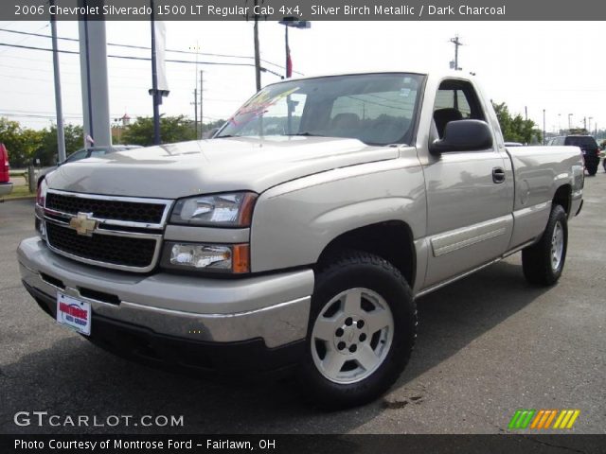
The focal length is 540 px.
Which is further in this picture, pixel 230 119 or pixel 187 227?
pixel 230 119

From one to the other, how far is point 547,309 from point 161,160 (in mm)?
3473

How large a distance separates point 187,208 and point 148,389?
1.34 metres

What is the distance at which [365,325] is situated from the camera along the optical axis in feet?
9.05

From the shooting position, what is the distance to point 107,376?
3193 millimetres

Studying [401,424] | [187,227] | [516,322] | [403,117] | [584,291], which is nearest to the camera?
[187,227]

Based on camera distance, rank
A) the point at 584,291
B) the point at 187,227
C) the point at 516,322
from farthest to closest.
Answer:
the point at 584,291 → the point at 516,322 → the point at 187,227

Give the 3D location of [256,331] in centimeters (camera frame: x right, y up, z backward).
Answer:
(-19, -43, -220)

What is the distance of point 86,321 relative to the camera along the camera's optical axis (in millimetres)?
2467

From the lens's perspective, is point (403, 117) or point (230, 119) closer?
point (403, 117)

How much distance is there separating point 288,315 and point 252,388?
0.97 meters

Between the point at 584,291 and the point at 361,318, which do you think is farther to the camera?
the point at 584,291

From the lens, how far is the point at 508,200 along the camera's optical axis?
13.2 feet

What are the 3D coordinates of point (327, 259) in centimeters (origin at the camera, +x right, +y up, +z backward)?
(12, -16, -262)

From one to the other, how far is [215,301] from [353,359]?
38.8 inches

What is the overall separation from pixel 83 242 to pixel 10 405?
3.37 ft

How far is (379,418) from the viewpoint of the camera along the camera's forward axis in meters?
2.71

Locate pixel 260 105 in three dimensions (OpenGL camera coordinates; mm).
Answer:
(-323, 932, -4117)

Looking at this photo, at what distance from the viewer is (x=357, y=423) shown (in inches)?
105

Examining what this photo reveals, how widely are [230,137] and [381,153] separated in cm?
127

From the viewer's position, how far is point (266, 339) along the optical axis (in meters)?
2.25

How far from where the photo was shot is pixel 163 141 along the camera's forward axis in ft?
165

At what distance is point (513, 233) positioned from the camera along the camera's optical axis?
416 centimetres
